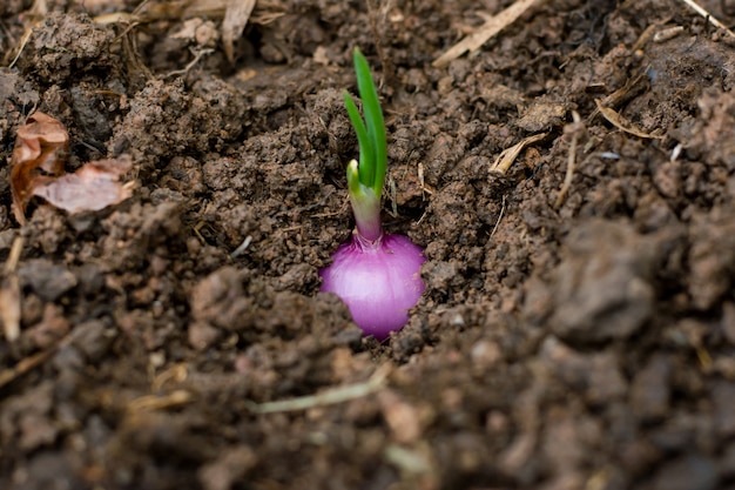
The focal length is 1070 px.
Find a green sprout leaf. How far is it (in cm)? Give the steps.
Position in the image: (368, 127)
Endpoints: (357, 48), (378, 197)
Size in the image = sqrt((378 - 357)**2 + (197 - 48)**2) = 150 px
Physical size ~ 4.5 cm
Depth = focal length * physical size / size in the image = 1070 * 4.5 / 150 = 32.1 cm
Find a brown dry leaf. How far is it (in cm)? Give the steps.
Position in the image: (35, 158)
Endpoints: (15, 219), (51, 116)
Size in the image = sqrt((51 - 15)**2 + (219 - 116)**2) = 109 px
Physical size ~ 3.3 cm
Depth = focal length * physical size / size in the image = 1070 * 3.3 / 109 = 32.4 cm
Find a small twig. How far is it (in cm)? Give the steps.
Position in the image: (326, 395)
Endpoints: (250, 410), (385, 381)
Size in the image = sqrt((385 - 250)**2 + (410 - 381)**2) = 138 px
Physical size ~ 3.6 cm
Depth = focal length * physical size / size in the image = 1070 * 3.6 / 138 = 27.9 cm
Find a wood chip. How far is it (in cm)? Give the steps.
Position in the image: (624, 122)
Endpoints: (595, 102), (660, 139)
Size in the image = sqrt((660 - 595)**2 + (139 - 102)**2) = 75 px
Physical size ~ 2.4 cm
Depth = focal length * physical size / size in the image = 1070 * 2.4 / 75 = 34.2 cm
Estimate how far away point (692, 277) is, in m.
0.275
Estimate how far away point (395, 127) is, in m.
0.373
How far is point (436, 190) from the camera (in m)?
0.356
